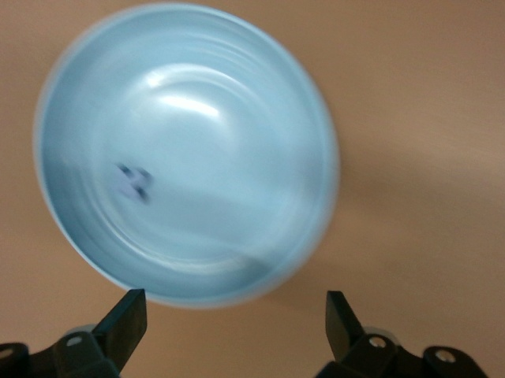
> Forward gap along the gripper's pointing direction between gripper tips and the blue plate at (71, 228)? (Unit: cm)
5.8 cm
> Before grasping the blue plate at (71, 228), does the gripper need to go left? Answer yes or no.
yes
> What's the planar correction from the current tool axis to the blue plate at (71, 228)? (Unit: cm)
left: 12.3 cm / up: 3.1 cm
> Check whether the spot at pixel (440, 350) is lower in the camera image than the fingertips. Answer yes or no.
yes
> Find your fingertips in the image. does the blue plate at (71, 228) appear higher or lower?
higher
